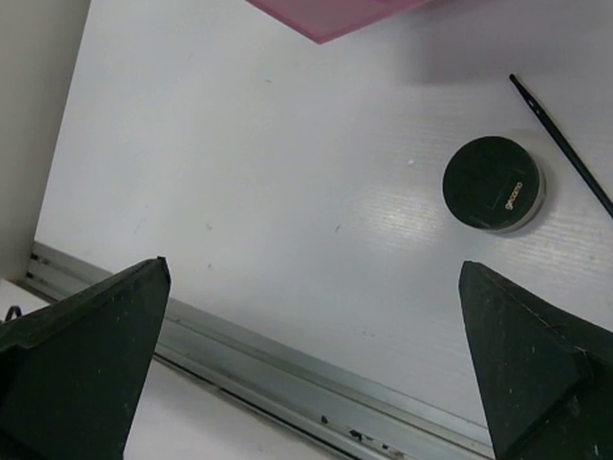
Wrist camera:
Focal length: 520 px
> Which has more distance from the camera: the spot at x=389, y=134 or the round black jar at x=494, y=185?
The spot at x=389, y=134, it's more distant.
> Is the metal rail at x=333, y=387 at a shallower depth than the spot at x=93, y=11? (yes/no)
Yes
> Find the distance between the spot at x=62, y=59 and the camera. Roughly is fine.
It's 83 cm away.
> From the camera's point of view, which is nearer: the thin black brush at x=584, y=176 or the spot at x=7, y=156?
The thin black brush at x=584, y=176 is closest.
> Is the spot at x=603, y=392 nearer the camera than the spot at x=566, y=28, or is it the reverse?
The spot at x=603, y=392, it seems.
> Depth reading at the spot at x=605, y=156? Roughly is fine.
Its depth is about 31 cm.
